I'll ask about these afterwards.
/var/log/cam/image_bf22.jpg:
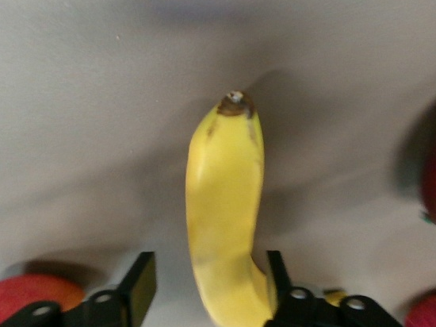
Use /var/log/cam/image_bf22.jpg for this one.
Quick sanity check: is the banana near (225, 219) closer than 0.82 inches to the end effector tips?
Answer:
Nope.
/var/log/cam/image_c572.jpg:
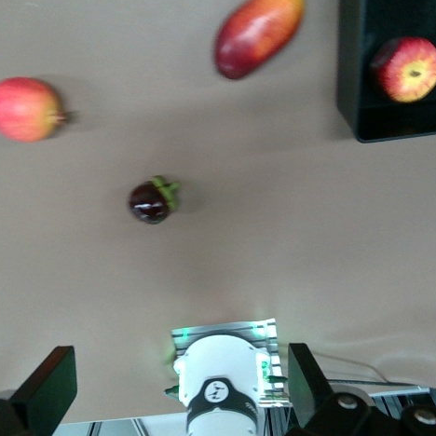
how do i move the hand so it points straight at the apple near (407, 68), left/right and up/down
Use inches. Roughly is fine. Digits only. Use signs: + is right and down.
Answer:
[9, -8]
